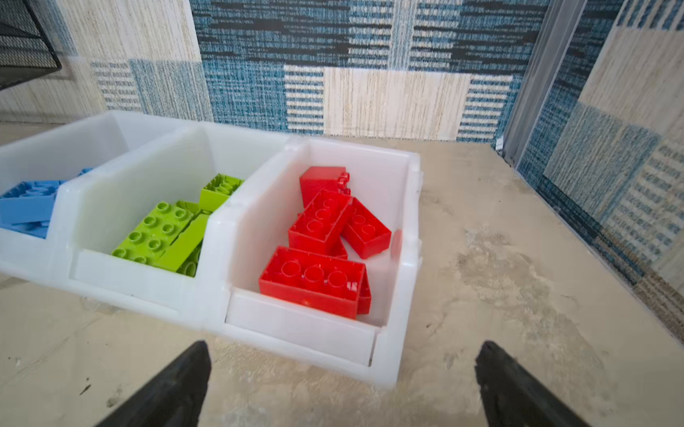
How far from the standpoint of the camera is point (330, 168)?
272mm

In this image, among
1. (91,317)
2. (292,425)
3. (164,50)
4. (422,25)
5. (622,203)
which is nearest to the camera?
(292,425)

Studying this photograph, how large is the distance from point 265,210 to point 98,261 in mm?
116

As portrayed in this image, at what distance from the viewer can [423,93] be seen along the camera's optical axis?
1.569 feet

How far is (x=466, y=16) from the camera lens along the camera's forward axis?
0.417 meters

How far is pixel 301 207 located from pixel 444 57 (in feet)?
1.199

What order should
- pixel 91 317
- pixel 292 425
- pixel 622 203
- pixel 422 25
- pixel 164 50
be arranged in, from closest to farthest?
1. pixel 292 425
2. pixel 91 317
3. pixel 622 203
4. pixel 422 25
5. pixel 164 50

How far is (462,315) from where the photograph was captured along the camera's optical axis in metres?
0.215

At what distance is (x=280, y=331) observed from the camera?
0.161m

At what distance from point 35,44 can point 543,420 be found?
73.5cm

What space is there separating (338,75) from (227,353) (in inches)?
16.88

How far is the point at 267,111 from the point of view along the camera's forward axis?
0.506 m

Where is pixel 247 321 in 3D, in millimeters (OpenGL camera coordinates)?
(-56, -60, -164)

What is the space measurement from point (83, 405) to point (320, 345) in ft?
0.475

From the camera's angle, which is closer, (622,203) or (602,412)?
(602,412)

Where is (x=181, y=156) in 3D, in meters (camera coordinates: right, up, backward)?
(-0.159, 0.054, -0.269)

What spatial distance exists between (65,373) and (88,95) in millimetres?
529

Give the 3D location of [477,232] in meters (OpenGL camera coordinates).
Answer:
(0.149, -0.020, -0.296)

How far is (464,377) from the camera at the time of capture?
180 mm

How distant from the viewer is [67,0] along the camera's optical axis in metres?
0.425

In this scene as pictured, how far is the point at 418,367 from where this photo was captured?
0.184 meters

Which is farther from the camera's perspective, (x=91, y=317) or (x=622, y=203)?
(x=622, y=203)

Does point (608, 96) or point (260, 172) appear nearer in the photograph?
point (260, 172)
